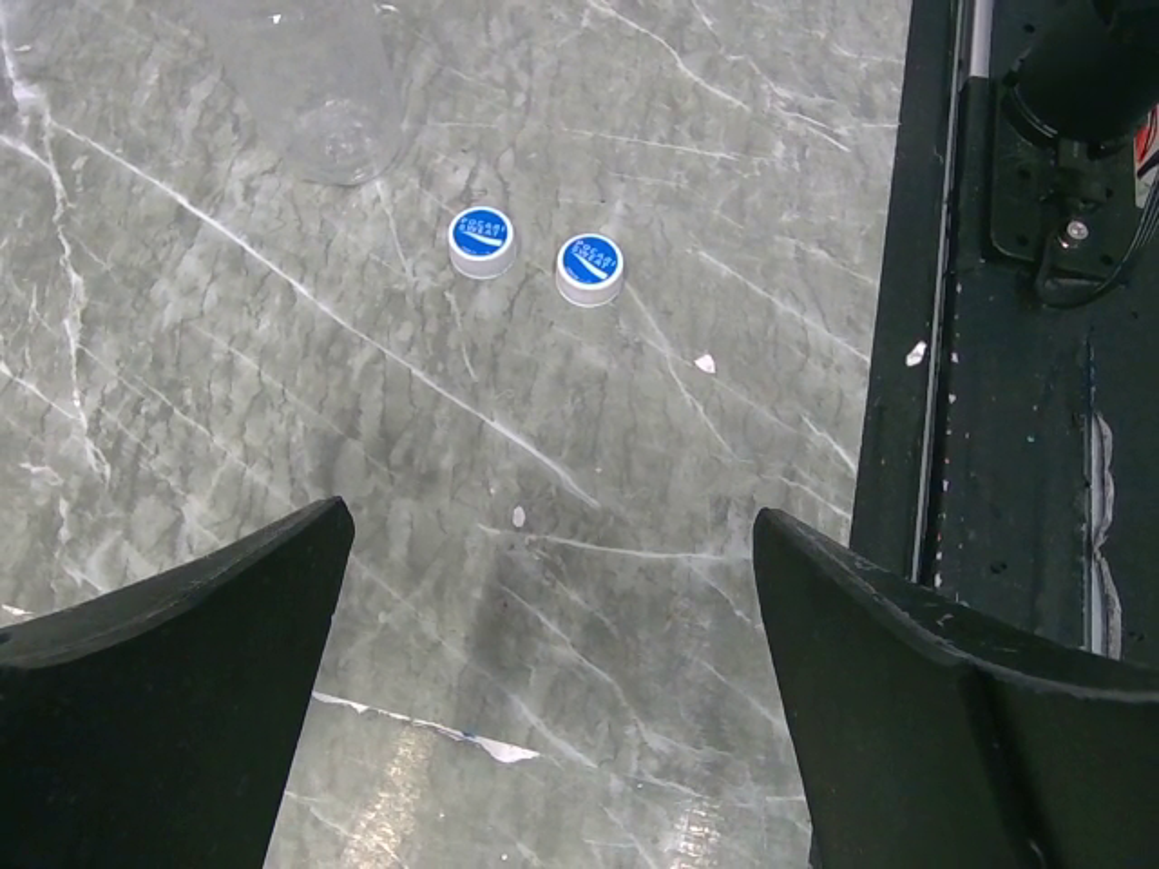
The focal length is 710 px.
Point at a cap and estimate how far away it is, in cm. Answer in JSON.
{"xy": [480, 236], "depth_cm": 31.3}
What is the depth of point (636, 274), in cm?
32.7
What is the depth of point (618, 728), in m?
0.261
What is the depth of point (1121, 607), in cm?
27.8
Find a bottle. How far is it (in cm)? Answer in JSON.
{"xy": [308, 64], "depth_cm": 28.5}
